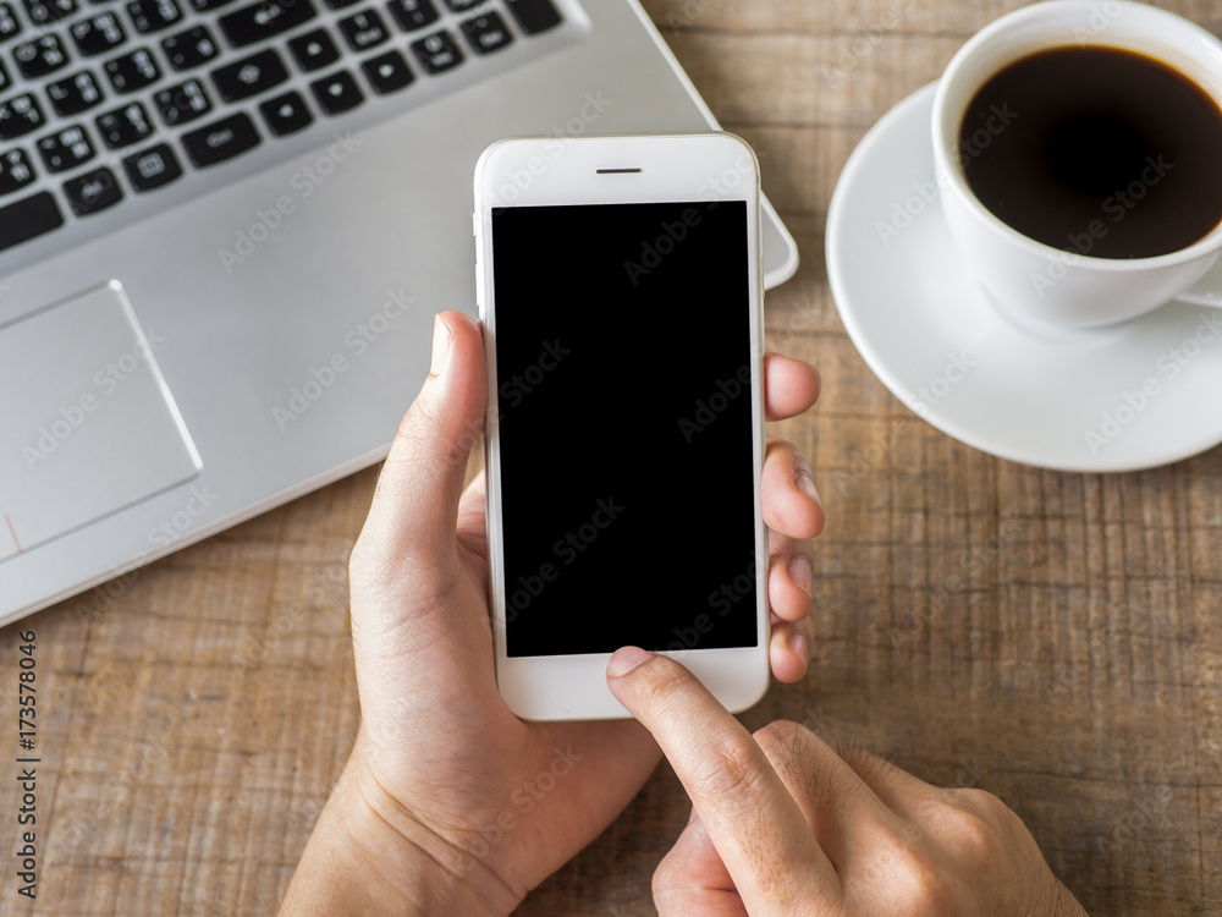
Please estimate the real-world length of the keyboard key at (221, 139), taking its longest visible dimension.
around 0.8 inches
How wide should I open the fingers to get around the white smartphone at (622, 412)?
around 2.6 inches
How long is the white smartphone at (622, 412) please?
around 5.7 inches
